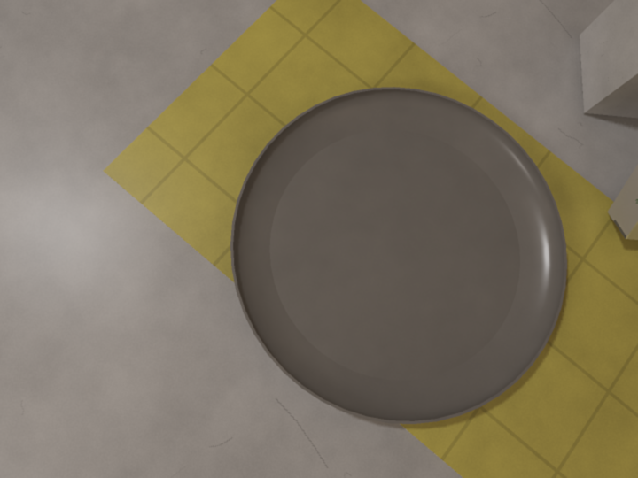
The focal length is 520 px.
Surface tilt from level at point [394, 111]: 24 degrees
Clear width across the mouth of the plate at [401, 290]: 0.20 meters
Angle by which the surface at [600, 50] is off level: 90 degrees
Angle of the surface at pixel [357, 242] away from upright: 90 degrees
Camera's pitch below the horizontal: 77 degrees
